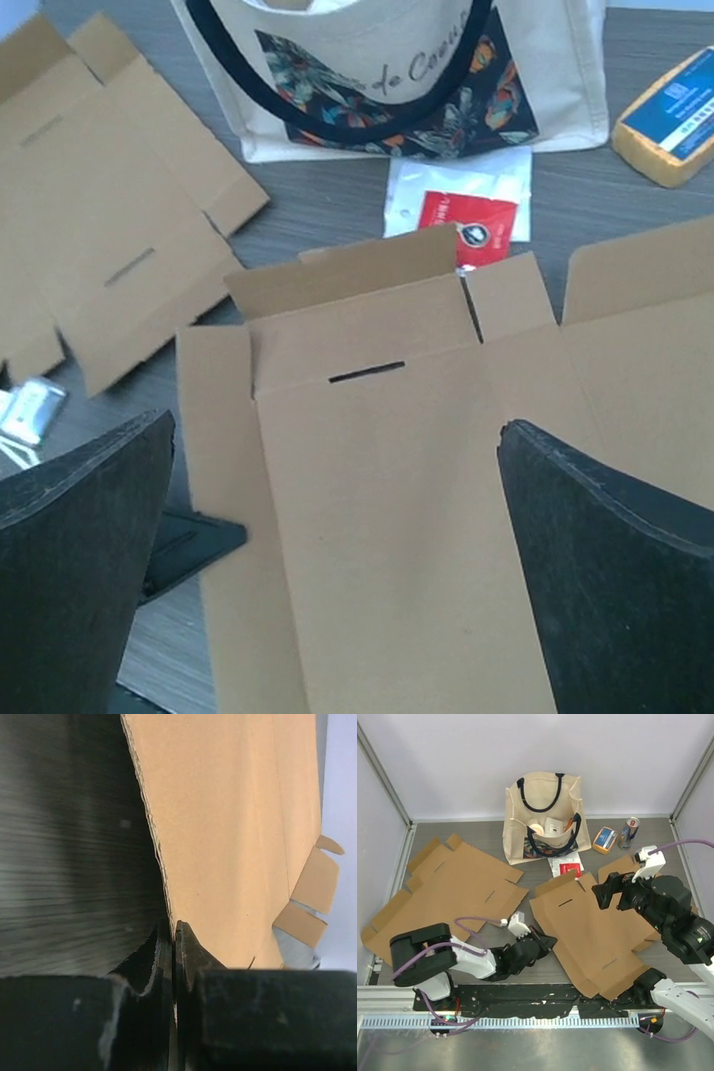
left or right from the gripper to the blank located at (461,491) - right
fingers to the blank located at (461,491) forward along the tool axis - 11.4 cm
